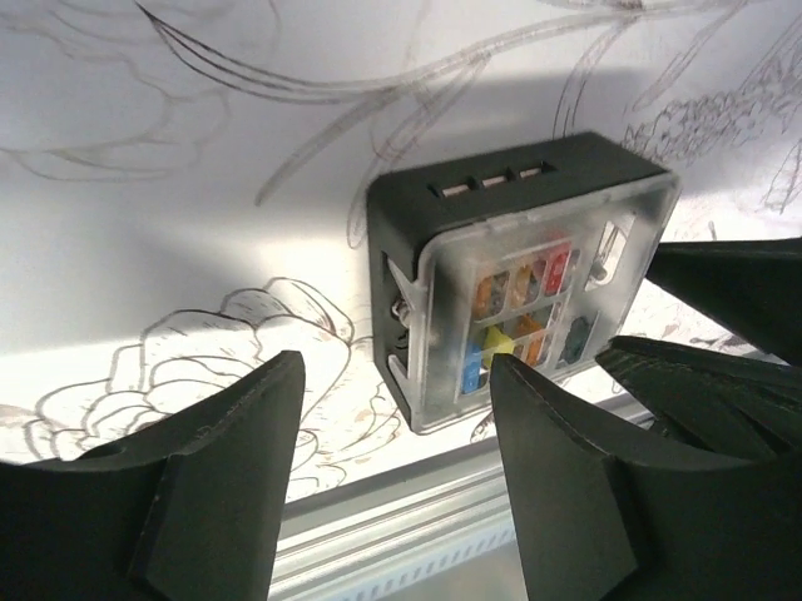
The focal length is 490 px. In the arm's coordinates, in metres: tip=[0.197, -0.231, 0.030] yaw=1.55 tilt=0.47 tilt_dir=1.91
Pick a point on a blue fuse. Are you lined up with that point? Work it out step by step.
Blue fuse: pixel (471, 368)
Spot straight below the gripper: (349, 308)
Gap right in the picture ≈ 0.027 m
Gap up in the picture ≈ -0.008 m
Picture right, in the arm's axes = (cos(yaw), sin(yaw)) = (cos(1.55), sin(1.55)) = (0.021, 1.000)
Picture up, in the arm's axes = (-sin(yaw), cos(yaw)) = (-1.000, 0.021)
Move = gap right * picture right + gap up * picture up = 0.027 * (0.021, 1.000) + (-0.008) * (-1.000, 0.021) = (0.009, 0.027) m
New position = tip + move = (0.197, -0.231) + (0.009, 0.027) = (0.206, -0.204) m
Length of the move = sqrt(0.009^2 + 0.027^2) = 0.028 m
Lined up (within 0.02 m)? 0.028 >= 0.02, so no
